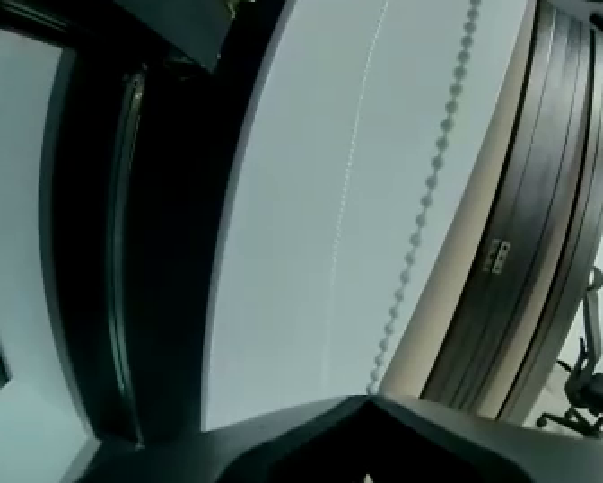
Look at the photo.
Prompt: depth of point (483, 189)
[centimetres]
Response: 32.2 cm or so.

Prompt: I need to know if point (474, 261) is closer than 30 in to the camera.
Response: yes

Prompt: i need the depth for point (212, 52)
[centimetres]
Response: Looks like 22.4 cm.

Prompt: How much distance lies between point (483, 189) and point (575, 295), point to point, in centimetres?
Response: Roughly 49.3 cm.

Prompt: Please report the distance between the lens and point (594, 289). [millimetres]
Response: It's 1037 mm away.

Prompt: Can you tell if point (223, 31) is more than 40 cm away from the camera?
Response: no

